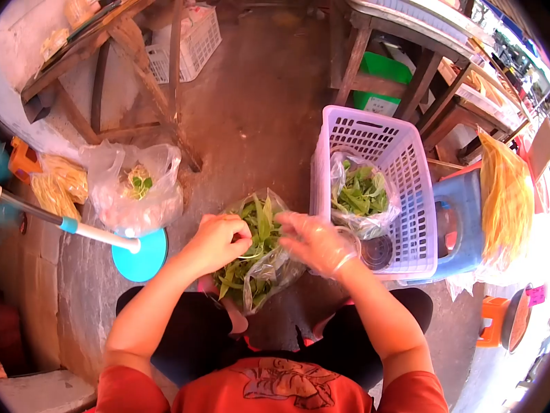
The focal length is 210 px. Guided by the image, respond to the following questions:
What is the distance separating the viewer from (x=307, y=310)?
67.7cm

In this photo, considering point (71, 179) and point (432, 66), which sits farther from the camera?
point (71, 179)

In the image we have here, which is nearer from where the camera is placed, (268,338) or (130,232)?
(130,232)

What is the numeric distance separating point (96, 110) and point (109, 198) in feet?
1.348

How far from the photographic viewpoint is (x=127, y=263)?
661 mm

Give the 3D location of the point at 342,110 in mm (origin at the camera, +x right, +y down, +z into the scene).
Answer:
(213, -294, 583)

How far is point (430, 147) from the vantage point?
78.0 centimetres

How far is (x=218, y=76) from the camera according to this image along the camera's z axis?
0.952 metres

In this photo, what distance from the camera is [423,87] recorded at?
49.5cm

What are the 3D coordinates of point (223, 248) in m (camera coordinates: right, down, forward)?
(-0.073, 0.060, 0.293)

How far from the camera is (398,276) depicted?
428 mm

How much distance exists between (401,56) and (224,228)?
194.3cm

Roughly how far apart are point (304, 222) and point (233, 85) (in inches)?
35.56

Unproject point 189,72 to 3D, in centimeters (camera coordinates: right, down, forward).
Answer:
(-44.8, -72.5, 90.7)

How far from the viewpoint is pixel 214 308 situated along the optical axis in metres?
0.516

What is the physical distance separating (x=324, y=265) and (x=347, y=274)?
3.7cm

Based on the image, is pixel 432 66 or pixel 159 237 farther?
pixel 159 237

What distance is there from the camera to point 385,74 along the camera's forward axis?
29.80 inches

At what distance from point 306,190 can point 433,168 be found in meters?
0.704

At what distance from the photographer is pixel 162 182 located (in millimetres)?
500

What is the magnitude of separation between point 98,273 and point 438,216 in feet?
5.118
